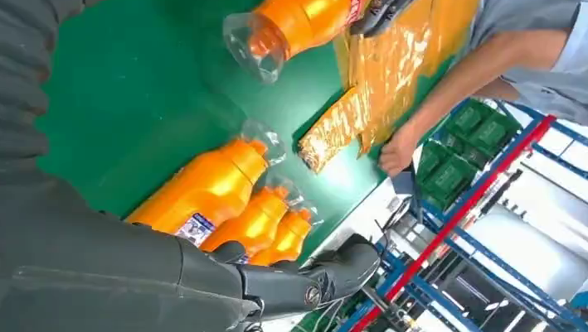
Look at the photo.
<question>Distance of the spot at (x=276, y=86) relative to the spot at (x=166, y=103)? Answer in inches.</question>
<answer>5.3</answer>
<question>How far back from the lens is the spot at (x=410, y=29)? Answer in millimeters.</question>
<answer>535</answer>
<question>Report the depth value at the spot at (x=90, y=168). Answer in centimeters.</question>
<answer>30.8</answer>
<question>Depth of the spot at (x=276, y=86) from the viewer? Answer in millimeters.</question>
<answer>410</answer>
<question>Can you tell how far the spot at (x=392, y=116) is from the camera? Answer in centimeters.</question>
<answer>70.6</answer>
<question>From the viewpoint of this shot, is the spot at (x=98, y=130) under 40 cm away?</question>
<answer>yep</answer>
